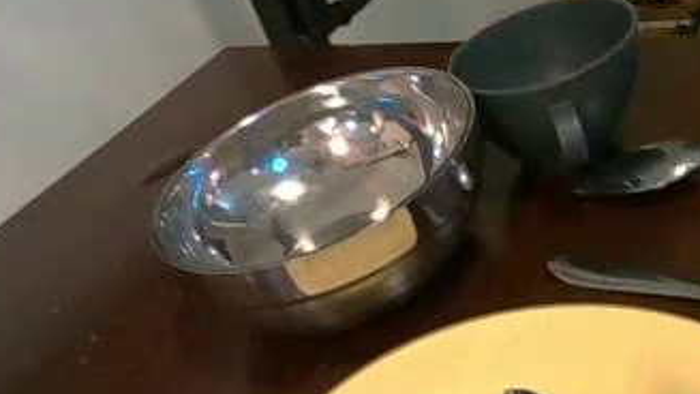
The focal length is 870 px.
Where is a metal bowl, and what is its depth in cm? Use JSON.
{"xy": [326, 206], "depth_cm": 44.2}
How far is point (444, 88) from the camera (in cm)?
42.5
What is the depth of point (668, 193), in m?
0.393
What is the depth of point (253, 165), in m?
0.455
